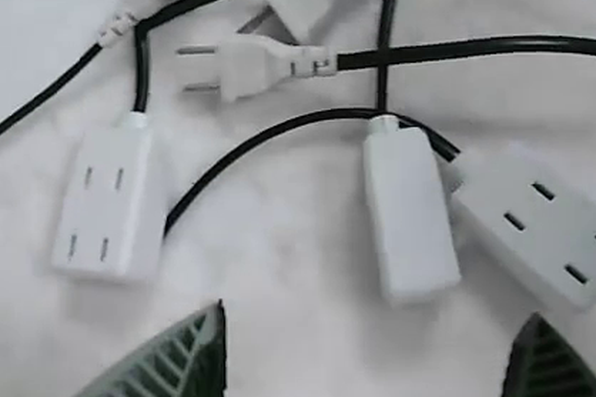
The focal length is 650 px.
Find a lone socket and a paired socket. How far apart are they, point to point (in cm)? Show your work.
Lone socket: at (104, 199), depth: about 18.8 cm
Paired socket: at (411, 209), depth: about 17.6 cm
Offset across the image: about 8.6 cm
Depth offset = 18.8 - 17.6 = 1.2 cm
Total distance = sqrt(offset across the image^2 + depth offset^2) = sqrt(8.6^2 + 1.2^2) = 8.7 cm
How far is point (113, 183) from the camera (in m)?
0.188
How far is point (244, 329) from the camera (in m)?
0.194
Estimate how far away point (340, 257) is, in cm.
19.1
